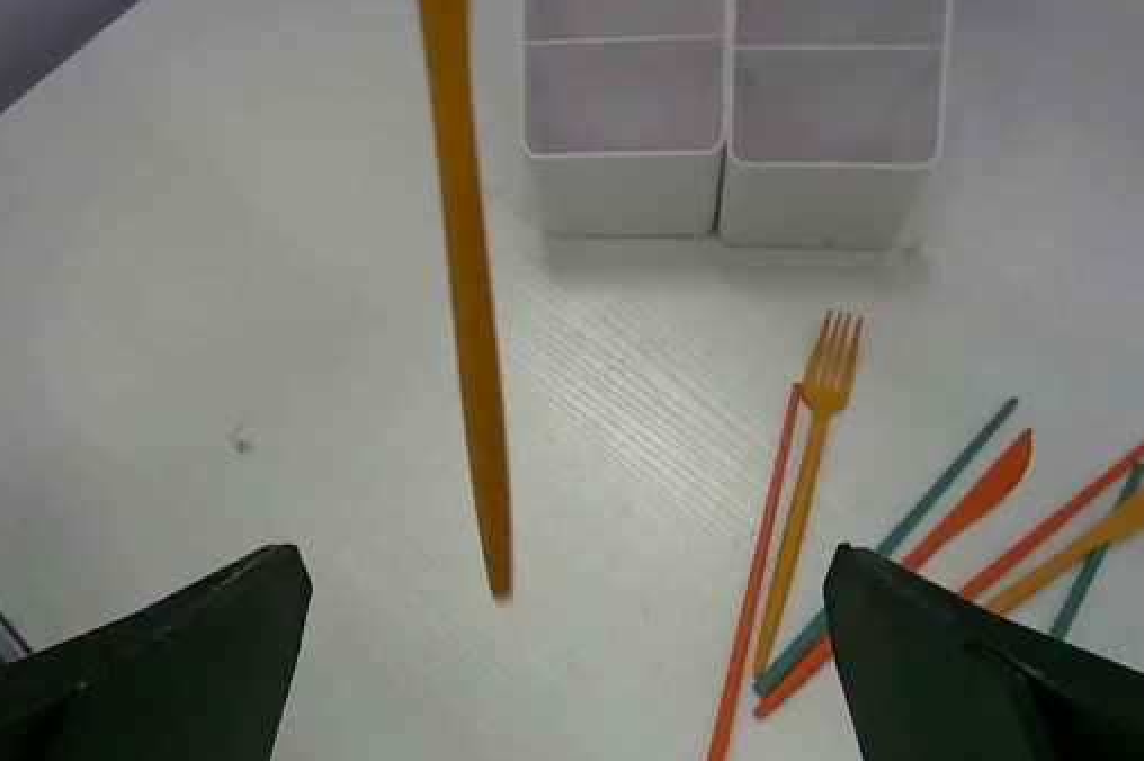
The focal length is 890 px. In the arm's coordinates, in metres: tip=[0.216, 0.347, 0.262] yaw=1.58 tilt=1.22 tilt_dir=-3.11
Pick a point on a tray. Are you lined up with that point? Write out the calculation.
Tray: at (735, 192)
Where the gripper would land if lowered straight down: (612, 699)
Offset right in the image ~ 0.065 m
Offset up in the image ~ 0.224 m
Image right, in the arm's axes = (cos(yaw), sin(yaw)) = (cos(1.58), sin(1.58)) = (-0.009, 1.000)
Image up, in the arm's axes = (-sin(yaw), cos(yaw)) = (-1.000, -0.009)
Move = offset right * image right + offset up * image up = 0.065 * (-0.009, 1.000) + 0.224 * (-1.000, -0.009) = (-0.225, 0.063) m
Goal = tip + move = (0.216, 0.347) + (-0.225, 0.063) = (-0.009, 0.410) m
Distance to move = sqrt((-0.225)**2 + 0.063**2) = 0.234 m
Lined up (within 0.02 m)? 0.234 >= 0.02, so no
